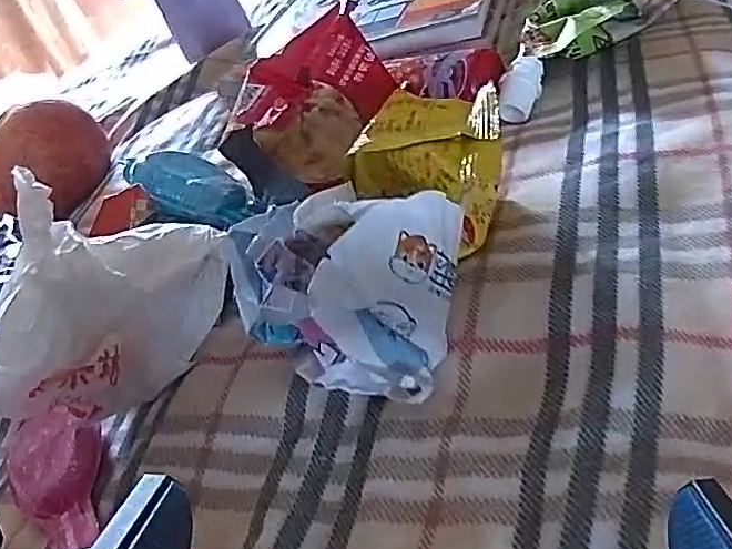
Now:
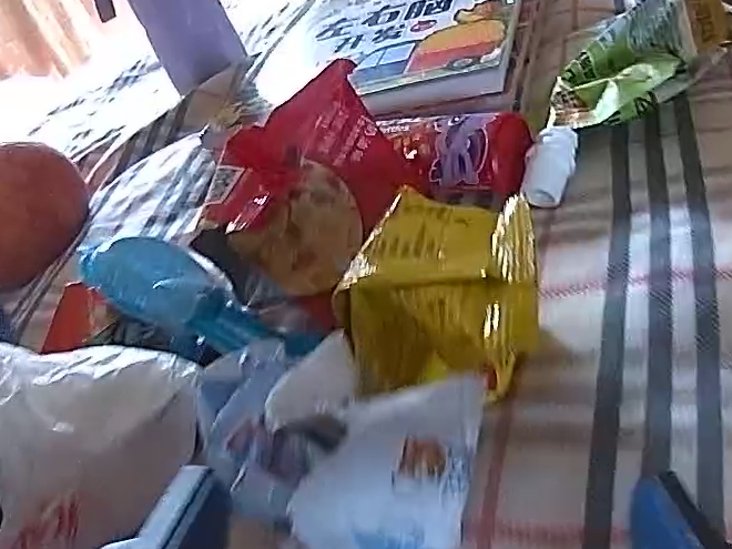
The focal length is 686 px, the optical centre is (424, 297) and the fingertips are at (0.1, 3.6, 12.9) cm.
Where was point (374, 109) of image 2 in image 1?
[371, 45]
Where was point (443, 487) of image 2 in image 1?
[431, 282]
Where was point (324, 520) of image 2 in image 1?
[334, 300]
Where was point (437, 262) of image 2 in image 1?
[424, 131]
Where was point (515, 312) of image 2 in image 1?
[486, 159]
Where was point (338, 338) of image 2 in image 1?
[345, 185]
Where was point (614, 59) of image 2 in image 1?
[575, 5]
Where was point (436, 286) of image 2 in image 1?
[423, 145]
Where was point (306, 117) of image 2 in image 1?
[315, 46]
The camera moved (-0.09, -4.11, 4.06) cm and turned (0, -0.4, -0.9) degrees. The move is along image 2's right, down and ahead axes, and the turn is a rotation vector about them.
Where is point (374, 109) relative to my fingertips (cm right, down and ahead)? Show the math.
Match in image 1: (371, 45)
Lens distortion: too large to triangulate
Estimated depth ≈ 29.7 cm
Right of the camera ≈ -2.2 cm
Down from the camera ≈ -8.4 cm
From the fingertips = (right, down, depth) − fingertips = (-2.2, -8.4, 29.7) − (0.1, 3.6, 12.9) = (-2.3, -12.0, 16.8) cm
Would closing now pinch that exact spot? no
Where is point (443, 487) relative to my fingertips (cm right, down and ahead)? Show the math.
Match in image 1: (431, 282)
Lens distortion: small
With the camera's turn undone = (431, 282) rotated by (0, 0.4, 0.9) degrees = (436, 282)
Shift in y = 282 − 487 = -205 px
Pixels from centre = 282 − 297 = -15 px
Depth = (focal length × move down − pixels from centre × move ahead) ÷ shift = (686 × (-4.11) − (-15) × 4.06) ÷ (-205) = (-2819.46 − (-60.9)) ÷ (-205) = -2758.56 ÷ (-205) = 13.5 cm
Right of the camera = (x − centre x) × depth ÷ focal length = (443 − 424) × 13.5 ÷ 686 = 0.4 cm
Down from the camera = (y − centre y) × depth ÷ focal length = (487 − 297) × 13.5 ÷ 686 = 3.7 cm
From the fingertips = (right, down, depth) − fingertips = (0.4, 3.7, 13.5) − (0.1, 3.6, 12.9) = (0.3, 0.1, 0.6) cm
Would closing now pinch that exact spot? maybe
